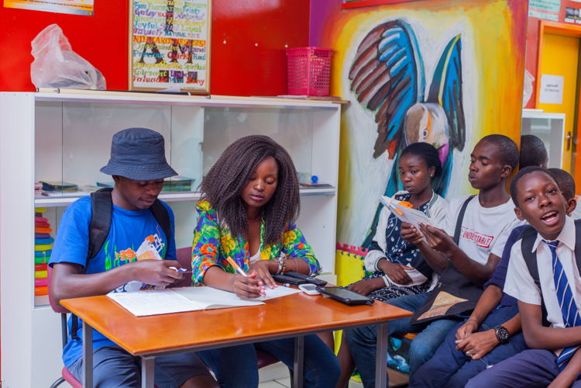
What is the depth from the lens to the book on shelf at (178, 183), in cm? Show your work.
Edges: (163, 184), (193, 183)
Physical span across the line of sight ≈ 17.6 cm
Span in pixels = sqrt((193 - 163)^2 + (184 - 183)^2) = 30 px
Focal length ≈ 710 px
Distance = focal length * physical span / span in pixels = 710 * 17.6 / 30 = 416.5 cm
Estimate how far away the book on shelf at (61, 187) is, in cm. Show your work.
Edges: (41, 186), (78, 188)
Physical span across the line of sight ≈ 19.7 cm
Span in pixels = sqrt((78 - 41)^2 + (188 - 186)^2) = 37 px
Distance = focal length * physical span / span in pixels = 710 * 19.7 / 37 = 378.0 cm
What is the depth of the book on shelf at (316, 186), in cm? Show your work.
Edges: (299, 185), (332, 185)
Physical span across the line of sight ≈ 22.2 cm
Span in pixels = 332 - 299 = 33 px
Distance = focal length * physical span / span in pixels = 710 * 22.2 / 33 = 477.6 cm
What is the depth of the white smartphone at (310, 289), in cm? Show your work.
Edges: (298, 287), (317, 287)
Physical span across the line of sight ≈ 7.9 cm
Span in pixels = 317 - 298 = 19 px
Distance = focal length * physical span / span in pixels = 710 * 7.9 / 19 = 295.2 cm
